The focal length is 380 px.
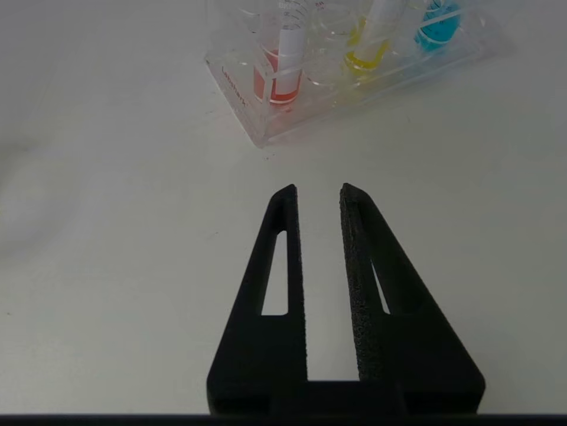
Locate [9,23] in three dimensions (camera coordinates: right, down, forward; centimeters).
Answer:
(-21.1, -14.6, 29.2)

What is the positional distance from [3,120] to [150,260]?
0.146 m

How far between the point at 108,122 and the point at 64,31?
0.092 meters

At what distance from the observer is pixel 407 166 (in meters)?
0.298

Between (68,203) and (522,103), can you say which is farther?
(522,103)

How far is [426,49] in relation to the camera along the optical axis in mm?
321

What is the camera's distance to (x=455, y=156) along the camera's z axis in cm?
31.0

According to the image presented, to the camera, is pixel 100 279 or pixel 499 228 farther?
pixel 499 228

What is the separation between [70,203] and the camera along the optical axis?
0.817ft

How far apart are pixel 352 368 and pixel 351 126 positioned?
0.179 metres

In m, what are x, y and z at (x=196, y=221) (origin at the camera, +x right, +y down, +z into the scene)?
(-0.058, 0.006, 0.257)

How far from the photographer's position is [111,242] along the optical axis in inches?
9.58

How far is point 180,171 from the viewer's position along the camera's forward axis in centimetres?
26.8

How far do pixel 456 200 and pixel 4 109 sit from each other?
0.338 m

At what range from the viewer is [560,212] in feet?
1.001

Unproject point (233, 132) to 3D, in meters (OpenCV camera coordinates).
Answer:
(-0.038, -0.061, 0.286)

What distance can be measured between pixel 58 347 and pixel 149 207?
9.7cm

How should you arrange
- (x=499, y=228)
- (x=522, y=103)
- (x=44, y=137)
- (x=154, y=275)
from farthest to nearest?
1. (x=522, y=103)
2. (x=499, y=228)
3. (x=44, y=137)
4. (x=154, y=275)

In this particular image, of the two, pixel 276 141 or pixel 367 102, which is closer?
pixel 276 141

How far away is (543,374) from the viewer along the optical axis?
0.253 metres

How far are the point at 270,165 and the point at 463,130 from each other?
0.563ft

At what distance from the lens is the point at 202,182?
268 mm

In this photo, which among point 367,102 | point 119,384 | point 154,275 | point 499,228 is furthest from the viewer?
point 367,102
